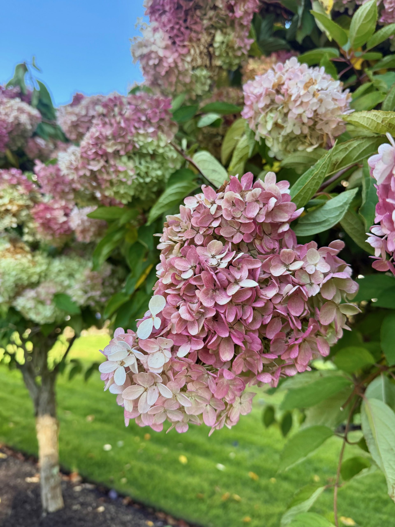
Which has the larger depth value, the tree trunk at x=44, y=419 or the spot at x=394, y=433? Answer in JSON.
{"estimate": "tree trunk at x=44, y=419"}
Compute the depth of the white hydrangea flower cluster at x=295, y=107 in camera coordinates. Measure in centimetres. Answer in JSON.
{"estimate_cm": 71.7}
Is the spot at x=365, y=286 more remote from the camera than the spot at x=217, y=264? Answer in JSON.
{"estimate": true}
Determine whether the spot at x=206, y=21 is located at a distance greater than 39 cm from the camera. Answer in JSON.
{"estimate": true}
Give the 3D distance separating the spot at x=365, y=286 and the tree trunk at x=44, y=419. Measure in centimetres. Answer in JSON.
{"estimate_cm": 160.2}
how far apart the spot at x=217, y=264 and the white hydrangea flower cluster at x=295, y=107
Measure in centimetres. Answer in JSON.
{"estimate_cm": 34.5}
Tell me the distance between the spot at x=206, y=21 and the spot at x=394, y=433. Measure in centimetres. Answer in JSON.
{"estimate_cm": 79.5}
